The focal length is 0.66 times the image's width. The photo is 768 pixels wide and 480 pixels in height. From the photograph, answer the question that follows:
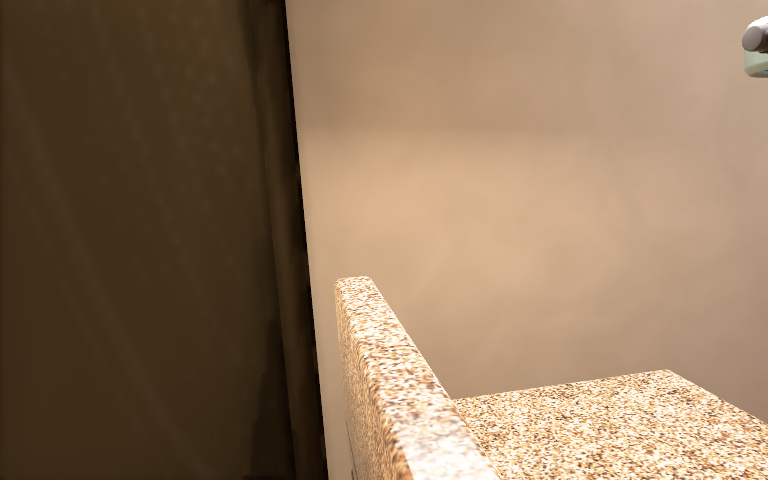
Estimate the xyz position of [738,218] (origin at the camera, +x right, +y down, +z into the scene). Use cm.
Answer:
(134.1, -8.1, 195.5)

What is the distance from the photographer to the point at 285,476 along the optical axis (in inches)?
53.90

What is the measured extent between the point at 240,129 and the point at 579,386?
0.853 m

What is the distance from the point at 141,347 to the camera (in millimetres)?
308

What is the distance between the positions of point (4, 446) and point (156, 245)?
20.6cm

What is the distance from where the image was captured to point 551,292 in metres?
1.868

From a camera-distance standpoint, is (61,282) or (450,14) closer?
(61,282)

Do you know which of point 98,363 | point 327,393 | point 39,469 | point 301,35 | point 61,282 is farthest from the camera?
point 327,393

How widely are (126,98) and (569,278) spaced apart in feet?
5.822

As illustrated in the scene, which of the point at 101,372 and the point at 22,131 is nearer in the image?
the point at 22,131

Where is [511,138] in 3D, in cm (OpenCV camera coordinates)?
(43.5, -34.6, 176.1)

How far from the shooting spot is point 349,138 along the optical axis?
1.671 metres

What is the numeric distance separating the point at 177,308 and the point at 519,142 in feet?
5.093

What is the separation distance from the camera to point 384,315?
0.711m

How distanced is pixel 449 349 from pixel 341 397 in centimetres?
41.3

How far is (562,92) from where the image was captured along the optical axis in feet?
5.802

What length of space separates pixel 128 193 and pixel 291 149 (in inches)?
57.79

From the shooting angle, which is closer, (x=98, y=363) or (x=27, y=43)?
(x=27, y=43)

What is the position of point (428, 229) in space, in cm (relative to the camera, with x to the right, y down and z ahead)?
(15.1, -3.6, 175.8)

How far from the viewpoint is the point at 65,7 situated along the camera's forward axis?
243mm

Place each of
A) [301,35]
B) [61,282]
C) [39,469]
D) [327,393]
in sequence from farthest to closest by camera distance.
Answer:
[327,393] > [301,35] > [61,282] > [39,469]

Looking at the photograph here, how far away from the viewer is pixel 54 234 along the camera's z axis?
212mm

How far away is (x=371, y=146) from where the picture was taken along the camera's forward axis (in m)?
1.686
